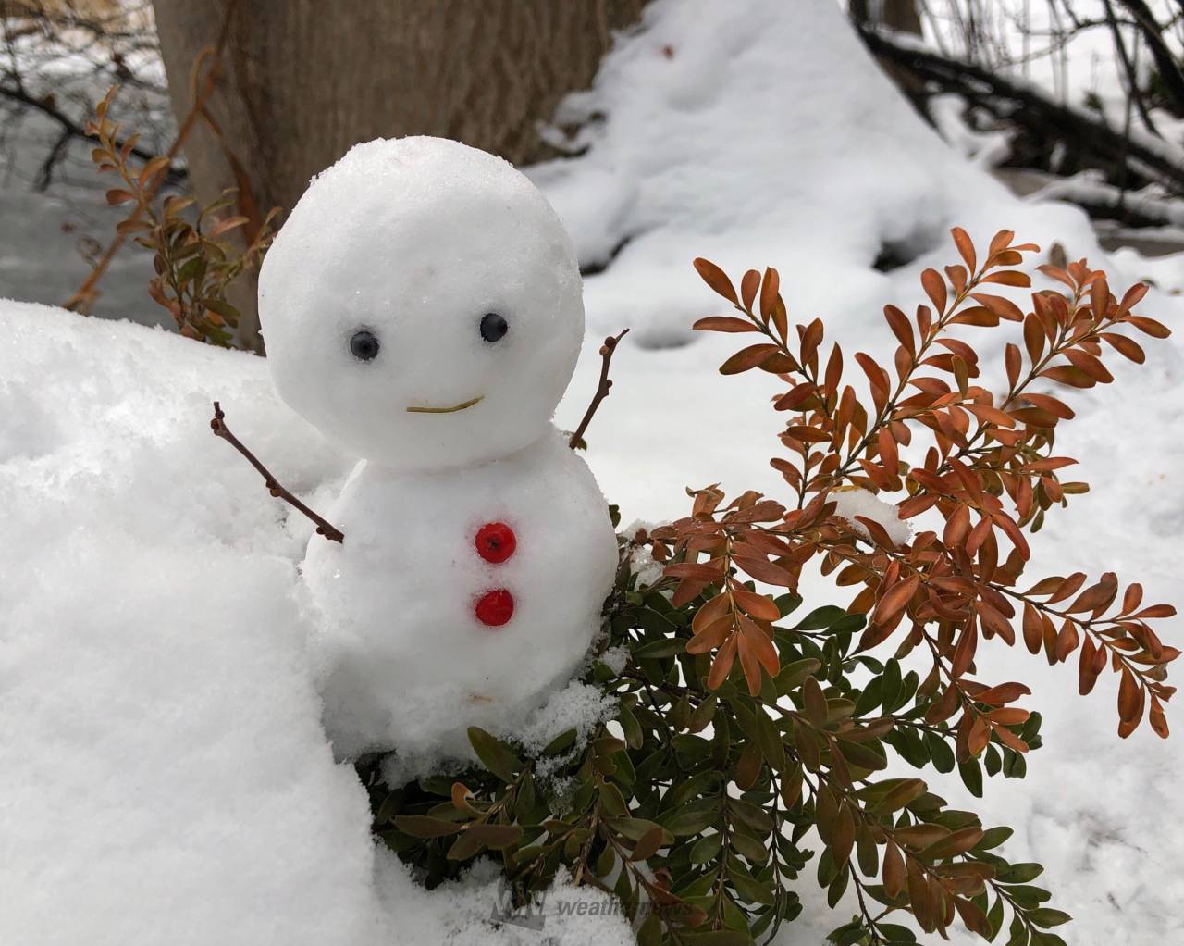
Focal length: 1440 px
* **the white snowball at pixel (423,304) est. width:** 3.6 inches
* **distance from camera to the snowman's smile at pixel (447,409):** 15.3 inches
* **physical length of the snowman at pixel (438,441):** 6.8 inches
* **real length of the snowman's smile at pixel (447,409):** 0.8 inches
